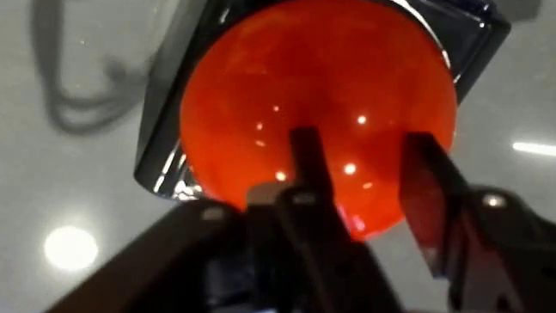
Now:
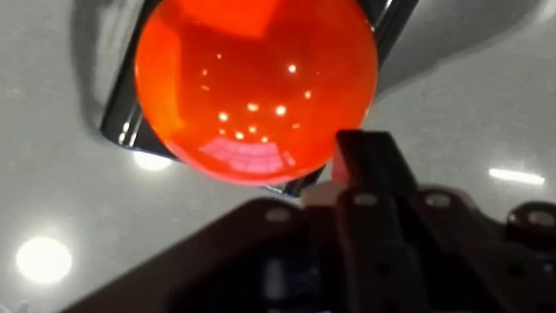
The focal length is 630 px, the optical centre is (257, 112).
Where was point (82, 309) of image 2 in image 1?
on the gripper
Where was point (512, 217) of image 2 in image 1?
on the gripper
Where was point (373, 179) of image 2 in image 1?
on the gripper
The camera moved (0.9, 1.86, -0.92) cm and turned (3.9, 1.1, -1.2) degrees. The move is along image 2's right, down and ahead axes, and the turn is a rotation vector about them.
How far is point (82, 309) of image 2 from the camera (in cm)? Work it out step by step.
Match in image 1: it moves with the camera, so can't triangulate
Depth by eye ≈ 9.3 cm
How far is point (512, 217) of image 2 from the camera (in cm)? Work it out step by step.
Match in image 1: it moves with the camera, so can't triangulate
Depth by eye ≈ 12.4 cm
